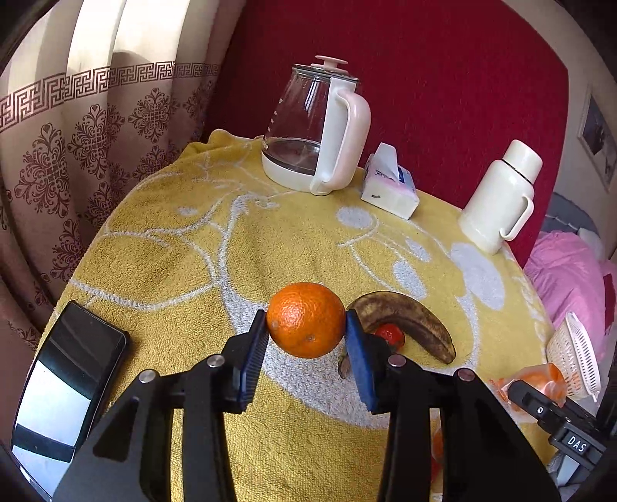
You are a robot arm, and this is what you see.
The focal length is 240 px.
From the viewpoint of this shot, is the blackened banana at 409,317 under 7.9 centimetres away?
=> No.
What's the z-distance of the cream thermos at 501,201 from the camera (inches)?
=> Somewhere near 13 inches.
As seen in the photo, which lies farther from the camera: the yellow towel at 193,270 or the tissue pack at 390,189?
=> The tissue pack lies farther out.
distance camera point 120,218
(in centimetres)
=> That's 19 centimetres.
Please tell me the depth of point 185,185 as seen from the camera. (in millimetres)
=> 270 millimetres or so.
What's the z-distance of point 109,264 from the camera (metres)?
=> That's 0.16 metres.
